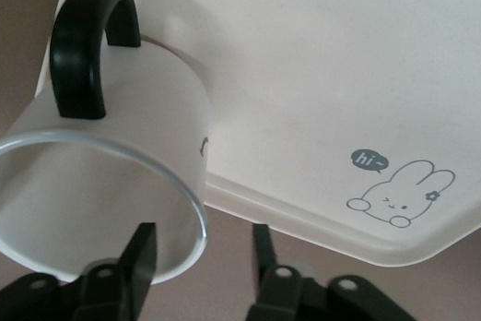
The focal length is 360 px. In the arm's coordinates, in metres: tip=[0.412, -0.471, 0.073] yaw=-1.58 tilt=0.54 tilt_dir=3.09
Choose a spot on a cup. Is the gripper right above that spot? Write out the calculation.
Cup: pixel (98, 172)
Spot straight below the gripper: (210, 145)
Error right in the image ≈ -0.063 m
Error up in the image ≈ 0.002 m
Image right, in the arm's axes = (cos(yaw), sin(yaw)) = (cos(-1.58), sin(-1.58)) = (-0.009, -1.000)
Image up, in the arm's axes = (-sin(yaw), cos(yaw)) = (1.000, -0.009)
Move = error right × image right + error up × image up = -0.063 × (-0.009, -1.000) + 0.002 × (1.000, -0.009) = (0.003, 0.063) m
Goal = tip + move = (0.412, -0.471) + (0.003, 0.063) = (0.415, -0.408) m
Length of the move = √(0.003² + 0.063²) = 0.063 m
Lined up (within 0.02 m)? 0.063 ≥ 0.02, so no
